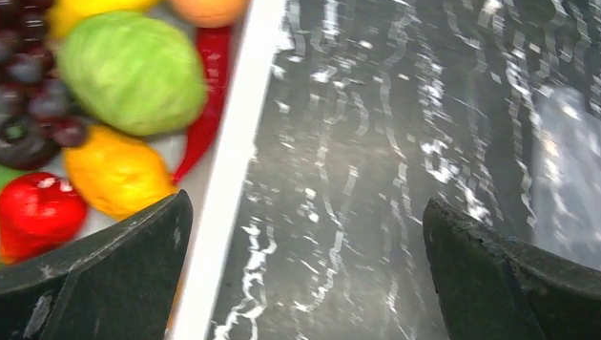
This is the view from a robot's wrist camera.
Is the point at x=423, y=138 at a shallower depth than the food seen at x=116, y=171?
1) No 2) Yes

1) No

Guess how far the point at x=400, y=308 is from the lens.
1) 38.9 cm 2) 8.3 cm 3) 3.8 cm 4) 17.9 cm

1) 38.9 cm

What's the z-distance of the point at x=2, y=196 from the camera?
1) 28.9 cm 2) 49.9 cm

1) 28.9 cm

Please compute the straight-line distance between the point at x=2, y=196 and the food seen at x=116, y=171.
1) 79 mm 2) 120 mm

1) 79 mm

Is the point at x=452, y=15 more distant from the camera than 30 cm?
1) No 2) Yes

2) Yes

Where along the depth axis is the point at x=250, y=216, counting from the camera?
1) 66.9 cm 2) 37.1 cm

2) 37.1 cm

